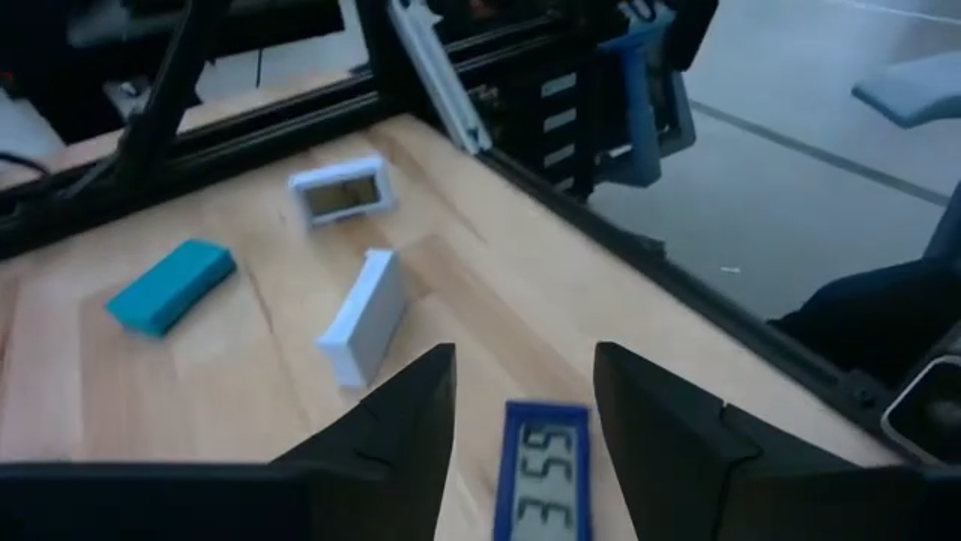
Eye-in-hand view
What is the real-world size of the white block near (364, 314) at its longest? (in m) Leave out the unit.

0.063

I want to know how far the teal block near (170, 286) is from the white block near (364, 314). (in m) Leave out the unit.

0.134

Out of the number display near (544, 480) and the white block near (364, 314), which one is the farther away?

white block

